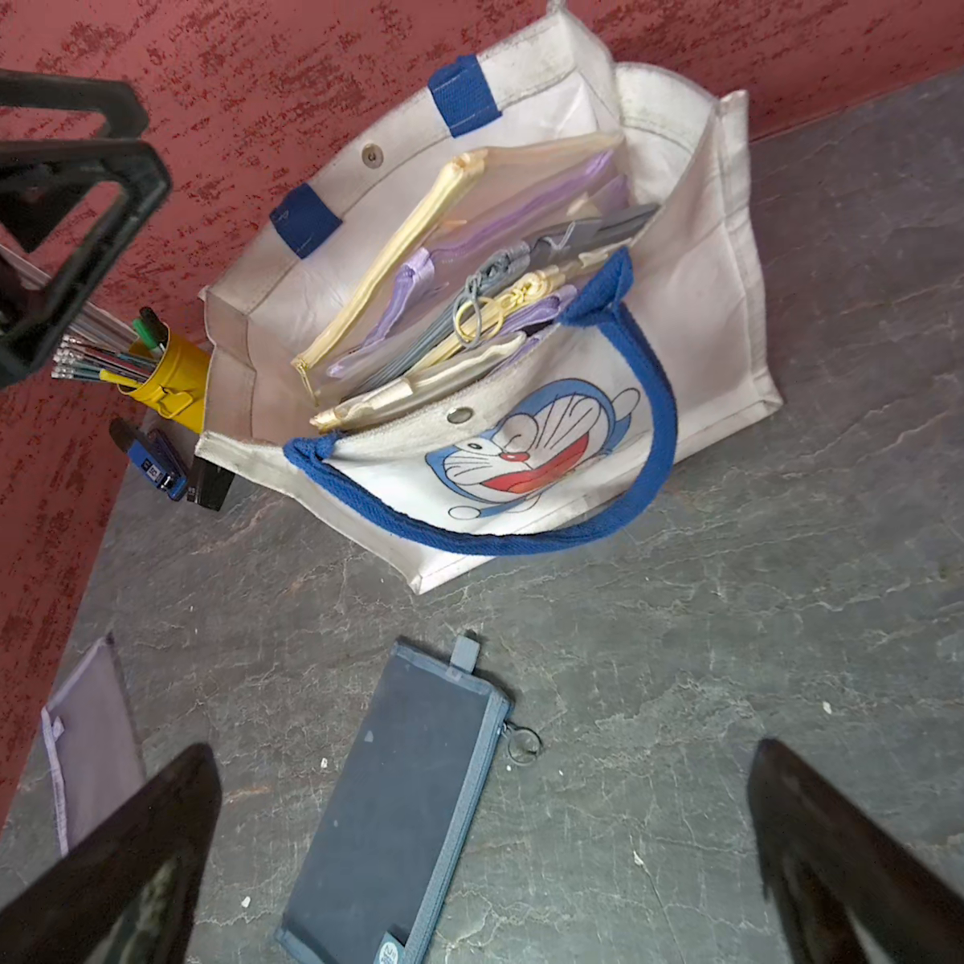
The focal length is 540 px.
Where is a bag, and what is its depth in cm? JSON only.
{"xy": [463, 484], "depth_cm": 34.3}
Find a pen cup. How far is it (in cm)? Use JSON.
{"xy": [173, 386], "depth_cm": 63.6}
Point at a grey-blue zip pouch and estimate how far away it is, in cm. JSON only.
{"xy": [372, 885], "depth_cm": 39.7}
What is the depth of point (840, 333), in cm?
38.6
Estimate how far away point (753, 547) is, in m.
0.362
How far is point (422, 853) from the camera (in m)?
0.389
